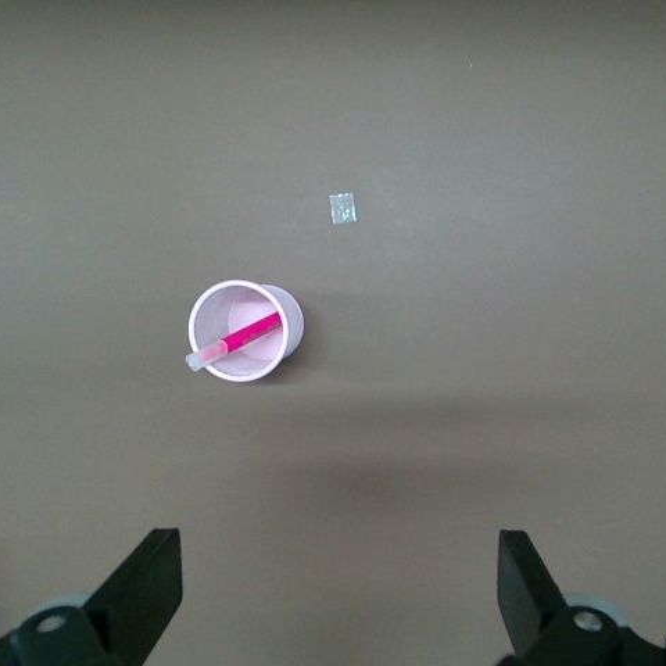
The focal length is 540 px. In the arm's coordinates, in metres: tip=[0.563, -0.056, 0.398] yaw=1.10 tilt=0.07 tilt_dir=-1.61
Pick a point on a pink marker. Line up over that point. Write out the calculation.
Pink marker: pixel (212, 353)
Where the gripper would land: (390, 353)
Error right in the image: about -0.155 m
Error up in the image: about 0.014 m
Image right, in the arm's axes = (cos(yaw), sin(yaw)) = (cos(1.10), sin(1.10)) = (0.454, 0.891)
Image up, in the arm's axes = (-sin(yaw), cos(yaw)) = (-0.891, 0.454)
Move = error right * image right + error up * image up = -0.155 * (0.454, 0.891) + 0.014 * (-0.891, 0.454) = (-0.083, -0.132) m
Goal = tip + move = (0.563, -0.056) + (-0.083, -0.132) = (0.480, -0.188) m
Length of the move = sqrt((-0.083)^2 + (-0.132)^2) = 0.156 m
Already lined up (within 0.02 m)? 0.156 >= 0.02, so no
